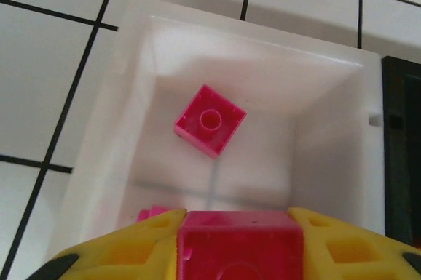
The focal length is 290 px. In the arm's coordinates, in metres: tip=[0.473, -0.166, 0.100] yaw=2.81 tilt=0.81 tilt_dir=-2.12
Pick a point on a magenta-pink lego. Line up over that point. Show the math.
Magenta-pink lego: at (240, 237)
Where the gripper would land: (236, 223)
Offset right in the picture: about -0.004 m
Offset up in the picture: about -0.003 m
Picture right, in the arm's axes = (cos(yaw), sin(yaw)) = (cos(2.81), sin(2.81)) = (-0.946, 0.326)
Picture up, in the arm's axes = (-sin(yaw), cos(yaw)) = (-0.326, -0.946)
Move = offset right * picture right + offset up * picture up = -0.004 * (-0.946, 0.326) + (-0.003) * (-0.326, -0.946) = (0.005, 0.002) m
New position = tip + move = (0.473, -0.166) + (0.005, 0.002) = (0.478, -0.164) m
Length of the move = sqrt(0.005^2 + 0.002^2) = 0.005 m
Lined up already (within 0.02 m)? 0.005 < 0.02, so yes
